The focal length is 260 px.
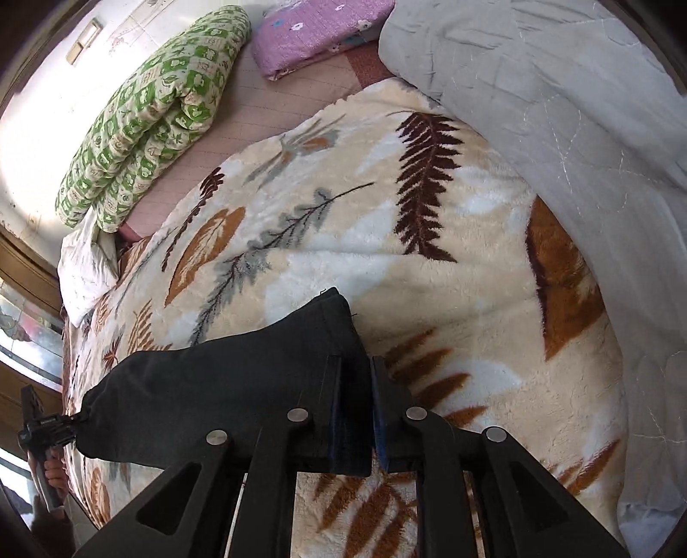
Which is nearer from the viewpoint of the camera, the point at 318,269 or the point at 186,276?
the point at 318,269

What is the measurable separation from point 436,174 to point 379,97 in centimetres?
21.5

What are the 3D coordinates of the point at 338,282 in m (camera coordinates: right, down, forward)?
(-0.008, -0.009, 0.181)

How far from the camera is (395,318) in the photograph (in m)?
0.151

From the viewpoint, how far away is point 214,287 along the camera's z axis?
0.825 ft

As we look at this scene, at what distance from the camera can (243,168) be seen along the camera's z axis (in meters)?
0.380

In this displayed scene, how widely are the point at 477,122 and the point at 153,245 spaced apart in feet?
1.978

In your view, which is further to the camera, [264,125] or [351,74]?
[264,125]

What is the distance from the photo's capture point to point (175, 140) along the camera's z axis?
1.041 feet

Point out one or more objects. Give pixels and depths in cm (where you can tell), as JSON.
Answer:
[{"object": "blanket", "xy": [386, 236], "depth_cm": 18.3}, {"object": "purple folded cloth", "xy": [313, 30]}, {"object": "pants", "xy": [223, 386], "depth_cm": 14.8}, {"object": "grey quilt", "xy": [558, 107]}]

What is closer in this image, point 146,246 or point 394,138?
point 394,138

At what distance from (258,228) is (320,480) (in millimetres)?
236

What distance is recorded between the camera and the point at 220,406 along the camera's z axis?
14.1 centimetres

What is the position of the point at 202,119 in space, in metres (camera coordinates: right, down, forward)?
(-0.227, -0.269, 0.289)

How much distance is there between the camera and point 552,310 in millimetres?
113

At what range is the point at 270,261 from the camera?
215 mm

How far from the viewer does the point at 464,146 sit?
19.2 cm

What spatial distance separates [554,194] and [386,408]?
14.4 cm
